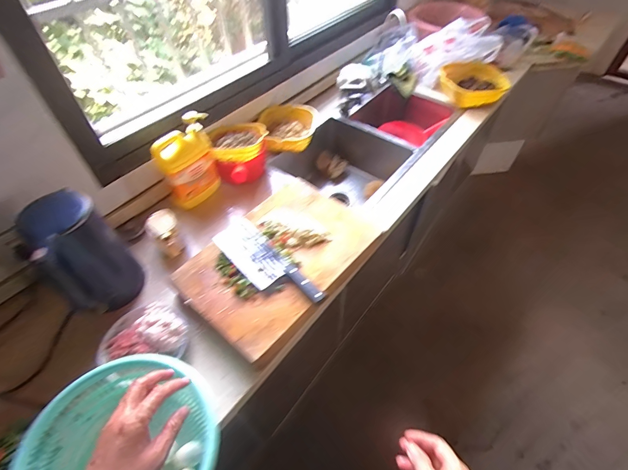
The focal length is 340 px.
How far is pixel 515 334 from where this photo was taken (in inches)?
58.03

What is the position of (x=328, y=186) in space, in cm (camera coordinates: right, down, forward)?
(5.7, -19.6, 137.1)

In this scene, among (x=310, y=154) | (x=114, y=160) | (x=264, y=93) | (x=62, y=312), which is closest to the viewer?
(x=62, y=312)

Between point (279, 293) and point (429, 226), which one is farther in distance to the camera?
point (429, 226)

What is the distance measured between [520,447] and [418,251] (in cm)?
85.8

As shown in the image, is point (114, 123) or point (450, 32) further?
point (450, 32)

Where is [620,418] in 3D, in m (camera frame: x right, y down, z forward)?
(1.136, 0.681, 1.269)

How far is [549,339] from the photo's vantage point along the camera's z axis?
1462mm

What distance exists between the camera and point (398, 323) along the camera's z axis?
59.87 inches

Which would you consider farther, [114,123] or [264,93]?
[264,93]

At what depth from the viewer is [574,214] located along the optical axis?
77.65 inches

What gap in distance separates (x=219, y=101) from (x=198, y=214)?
347 millimetres

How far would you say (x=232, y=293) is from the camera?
0.749 metres

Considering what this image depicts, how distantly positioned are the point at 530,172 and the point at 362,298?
61.92 inches

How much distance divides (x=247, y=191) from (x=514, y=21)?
1375mm

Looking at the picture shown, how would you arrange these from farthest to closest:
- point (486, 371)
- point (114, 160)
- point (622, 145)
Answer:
point (622, 145) → point (486, 371) → point (114, 160)

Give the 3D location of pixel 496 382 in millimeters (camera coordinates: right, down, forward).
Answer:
(750, 607, 1409)

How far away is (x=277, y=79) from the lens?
116.5 centimetres

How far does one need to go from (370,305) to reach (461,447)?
630 millimetres

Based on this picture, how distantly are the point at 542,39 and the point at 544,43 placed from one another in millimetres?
24

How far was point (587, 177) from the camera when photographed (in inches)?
82.70

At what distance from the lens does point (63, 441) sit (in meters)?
0.591

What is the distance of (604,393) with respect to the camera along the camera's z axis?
1336mm
